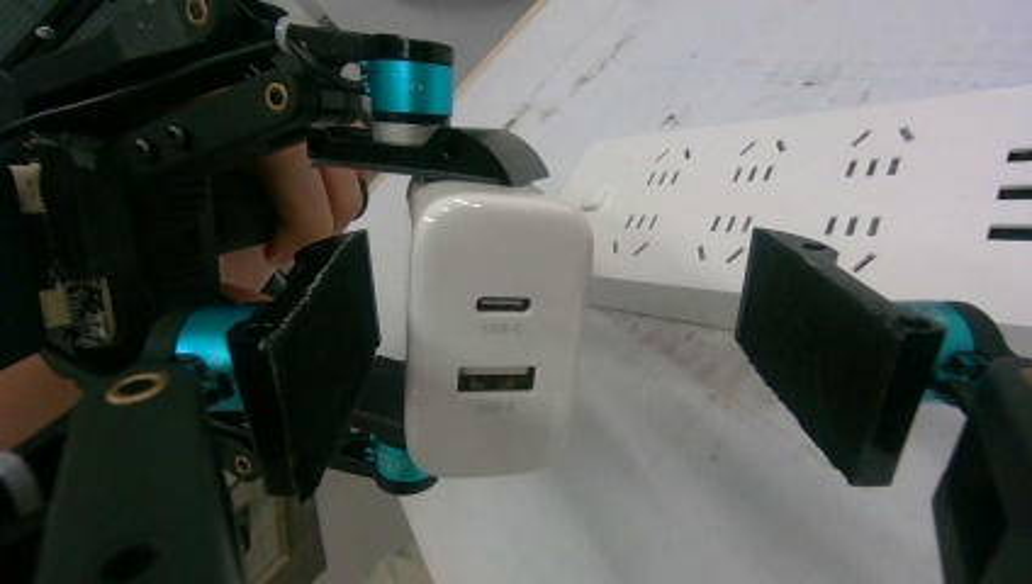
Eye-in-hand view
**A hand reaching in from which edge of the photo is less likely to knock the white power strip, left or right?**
left

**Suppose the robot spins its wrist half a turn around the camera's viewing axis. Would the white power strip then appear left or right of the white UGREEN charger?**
left

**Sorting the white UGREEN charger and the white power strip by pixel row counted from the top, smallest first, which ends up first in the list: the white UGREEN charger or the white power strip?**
the white power strip

